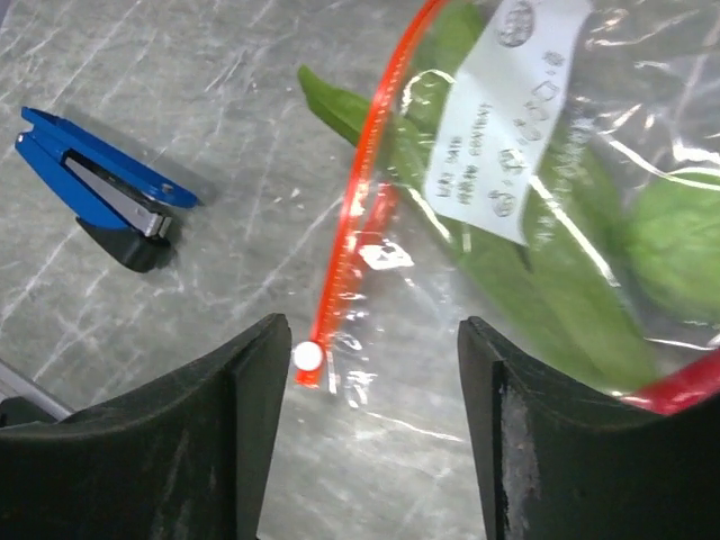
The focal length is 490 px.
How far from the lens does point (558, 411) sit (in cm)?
7.3

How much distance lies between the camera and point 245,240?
0.334m

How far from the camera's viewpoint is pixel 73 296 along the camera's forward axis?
377mm

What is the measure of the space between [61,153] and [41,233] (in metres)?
0.075

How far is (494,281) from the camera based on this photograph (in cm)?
23.2

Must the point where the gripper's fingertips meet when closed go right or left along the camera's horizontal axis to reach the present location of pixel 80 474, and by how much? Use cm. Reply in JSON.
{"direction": "left", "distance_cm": 3.4}

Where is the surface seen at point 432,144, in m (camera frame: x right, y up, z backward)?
(0.035, 0.060, -0.232)

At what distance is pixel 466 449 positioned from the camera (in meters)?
0.278

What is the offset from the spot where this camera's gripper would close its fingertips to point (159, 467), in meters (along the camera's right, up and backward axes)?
(-0.032, -0.010, 0.079)

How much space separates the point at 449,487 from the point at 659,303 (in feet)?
0.511

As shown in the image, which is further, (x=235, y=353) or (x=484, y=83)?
(x=484, y=83)

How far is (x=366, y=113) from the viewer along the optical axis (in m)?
0.251

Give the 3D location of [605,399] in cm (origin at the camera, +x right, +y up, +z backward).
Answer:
(4.2, -2.2, -8.0)

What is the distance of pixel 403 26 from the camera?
1.016ft

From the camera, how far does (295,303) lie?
1.046 ft

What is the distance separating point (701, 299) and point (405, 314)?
15.4cm

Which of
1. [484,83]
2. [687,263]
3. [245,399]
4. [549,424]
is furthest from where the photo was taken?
[484,83]

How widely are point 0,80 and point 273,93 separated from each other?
25.3cm

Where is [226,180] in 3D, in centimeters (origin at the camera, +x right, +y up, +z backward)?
(-9.1, 6.2, -34.2)

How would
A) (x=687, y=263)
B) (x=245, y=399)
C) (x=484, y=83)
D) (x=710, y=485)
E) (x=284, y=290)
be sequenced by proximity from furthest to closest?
(x=284, y=290), (x=484, y=83), (x=687, y=263), (x=245, y=399), (x=710, y=485)

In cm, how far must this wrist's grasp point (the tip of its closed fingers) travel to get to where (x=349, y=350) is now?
15.9

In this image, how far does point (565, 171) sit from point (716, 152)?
114 millimetres

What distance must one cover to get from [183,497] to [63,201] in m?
0.378

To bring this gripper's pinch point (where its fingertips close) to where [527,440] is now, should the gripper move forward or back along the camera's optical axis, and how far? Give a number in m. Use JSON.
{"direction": "back", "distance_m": 0.075}

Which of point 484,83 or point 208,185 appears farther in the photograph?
point 208,185

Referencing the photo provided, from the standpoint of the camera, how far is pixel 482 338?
0.383 ft
